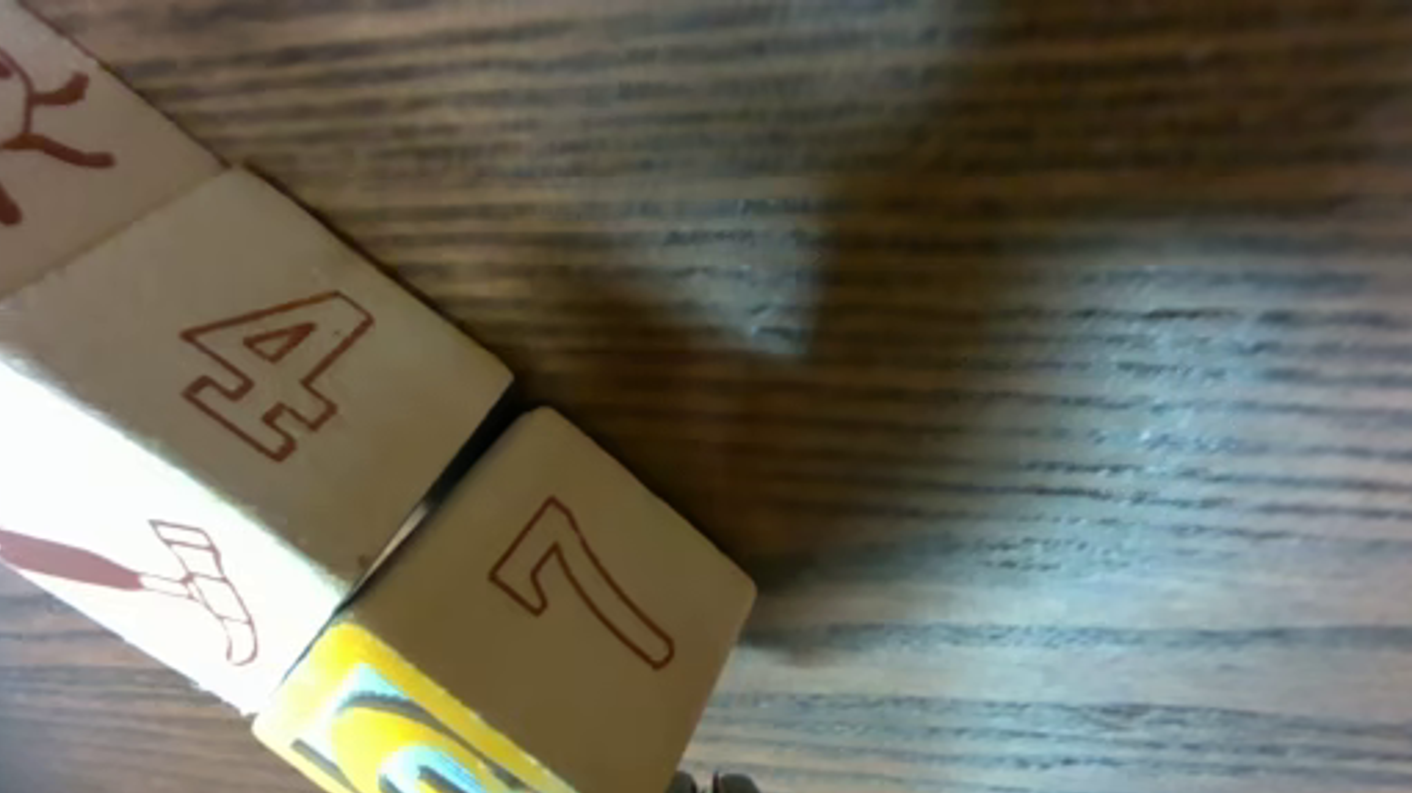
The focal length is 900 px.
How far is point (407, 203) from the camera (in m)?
0.077
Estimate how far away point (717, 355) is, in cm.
7.8
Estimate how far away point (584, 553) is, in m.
0.083
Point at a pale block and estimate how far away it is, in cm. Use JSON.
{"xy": [219, 402], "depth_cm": 6.9}
